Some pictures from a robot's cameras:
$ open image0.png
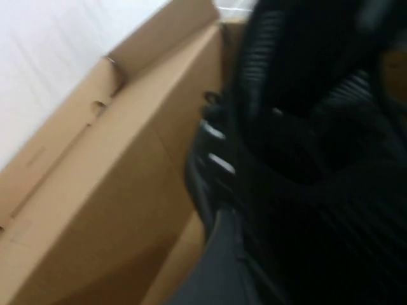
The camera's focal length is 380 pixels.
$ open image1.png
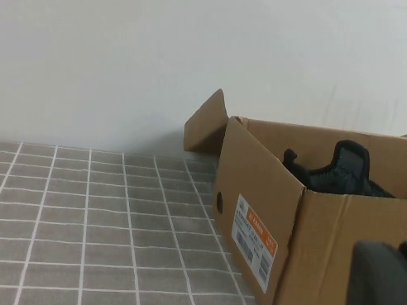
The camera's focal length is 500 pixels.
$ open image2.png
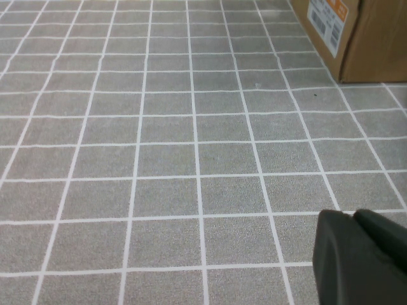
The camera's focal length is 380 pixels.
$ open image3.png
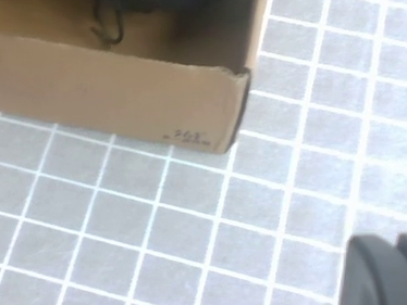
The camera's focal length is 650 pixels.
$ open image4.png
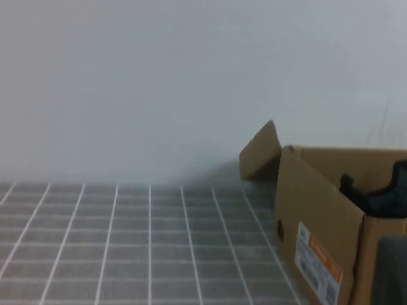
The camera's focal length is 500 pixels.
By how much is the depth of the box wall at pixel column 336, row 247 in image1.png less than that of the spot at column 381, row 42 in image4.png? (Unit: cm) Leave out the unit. 34.9
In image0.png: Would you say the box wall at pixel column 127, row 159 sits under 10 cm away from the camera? Nope.
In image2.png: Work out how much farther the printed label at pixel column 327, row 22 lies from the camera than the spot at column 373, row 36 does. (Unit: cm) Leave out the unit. 6.2
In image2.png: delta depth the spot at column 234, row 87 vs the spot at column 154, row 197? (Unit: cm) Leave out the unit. 11.0
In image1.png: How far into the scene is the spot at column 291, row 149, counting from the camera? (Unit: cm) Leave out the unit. 60.5
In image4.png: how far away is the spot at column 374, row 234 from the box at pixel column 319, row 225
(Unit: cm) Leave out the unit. 8.4
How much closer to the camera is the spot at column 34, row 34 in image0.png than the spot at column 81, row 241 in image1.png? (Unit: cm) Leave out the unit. 9.6
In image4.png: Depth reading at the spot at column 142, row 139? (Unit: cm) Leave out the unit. 76.9
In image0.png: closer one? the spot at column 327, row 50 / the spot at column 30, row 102 spot at column 327, row 50
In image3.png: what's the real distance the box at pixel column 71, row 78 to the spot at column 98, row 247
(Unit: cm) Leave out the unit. 13.1
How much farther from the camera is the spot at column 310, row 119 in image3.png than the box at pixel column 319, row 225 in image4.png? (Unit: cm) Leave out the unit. 7.6
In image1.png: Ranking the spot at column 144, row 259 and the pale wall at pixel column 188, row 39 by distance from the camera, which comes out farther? pale wall at pixel column 188, row 39
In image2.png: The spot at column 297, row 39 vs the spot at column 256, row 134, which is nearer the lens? spot at column 256, row 134
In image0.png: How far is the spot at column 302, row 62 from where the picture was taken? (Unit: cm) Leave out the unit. 15.3
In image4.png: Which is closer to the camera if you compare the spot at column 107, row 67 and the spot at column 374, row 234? spot at column 374, row 234
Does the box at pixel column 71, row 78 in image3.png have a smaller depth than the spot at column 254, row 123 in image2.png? Nope.
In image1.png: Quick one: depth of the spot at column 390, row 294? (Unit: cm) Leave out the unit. 8.6
